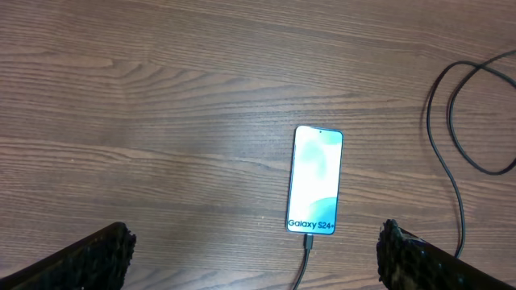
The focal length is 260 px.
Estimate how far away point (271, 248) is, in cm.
38.9
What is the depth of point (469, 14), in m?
0.466
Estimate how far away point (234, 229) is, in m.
0.383
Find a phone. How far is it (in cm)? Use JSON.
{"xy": [318, 141], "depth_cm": 40.0}
